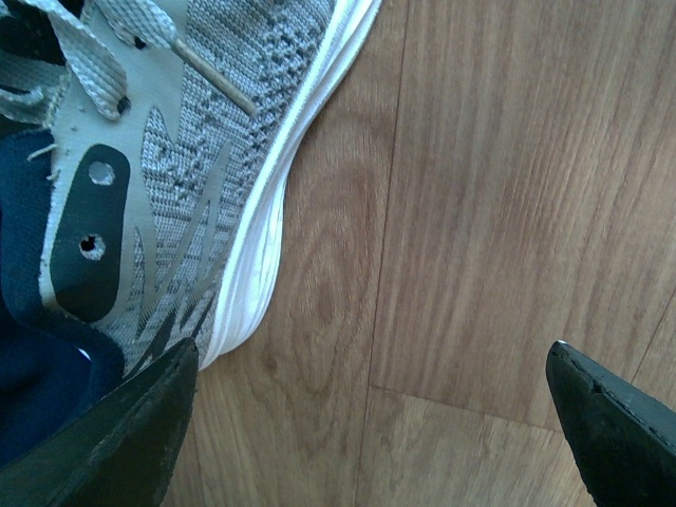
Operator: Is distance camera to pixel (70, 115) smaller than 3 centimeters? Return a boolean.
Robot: False
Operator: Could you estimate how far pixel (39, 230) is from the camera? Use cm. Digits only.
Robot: 7.5
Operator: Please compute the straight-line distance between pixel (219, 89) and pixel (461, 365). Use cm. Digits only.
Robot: 15.5
